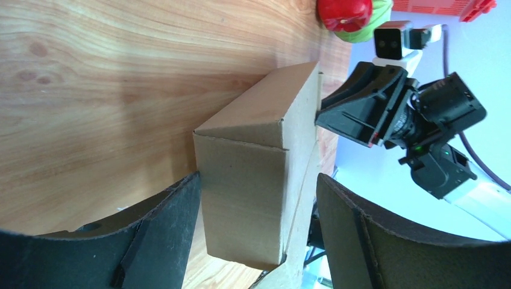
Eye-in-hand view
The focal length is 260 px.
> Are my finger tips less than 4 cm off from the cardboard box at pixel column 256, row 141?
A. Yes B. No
A
